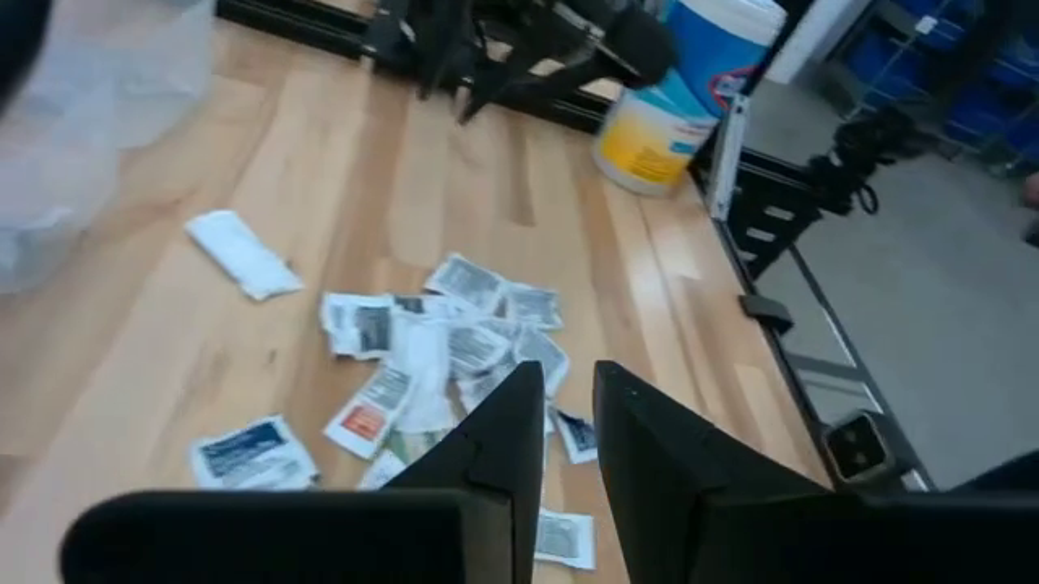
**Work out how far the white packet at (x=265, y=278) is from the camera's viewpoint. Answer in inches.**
13.6 inches

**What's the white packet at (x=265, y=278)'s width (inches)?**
1.2 inches

